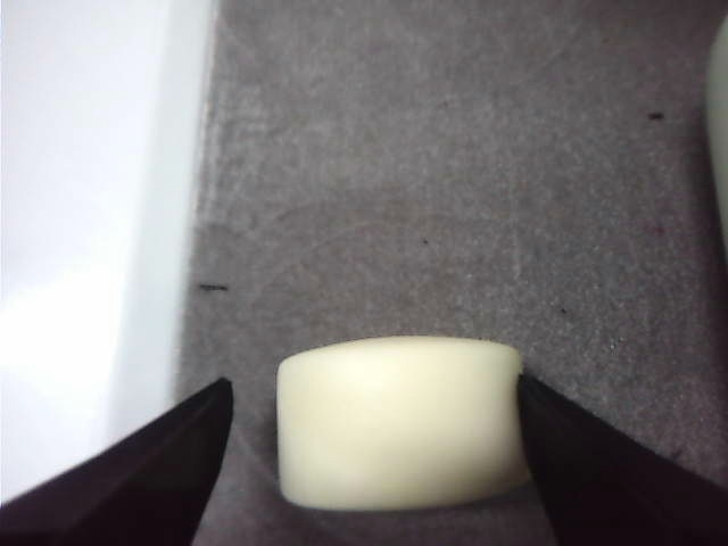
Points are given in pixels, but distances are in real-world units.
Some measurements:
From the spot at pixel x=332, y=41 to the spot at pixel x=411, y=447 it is 0.13 m.
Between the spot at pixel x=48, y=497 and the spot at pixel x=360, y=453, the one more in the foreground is the spot at pixel x=48, y=497.
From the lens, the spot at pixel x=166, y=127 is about 0.16 m away.
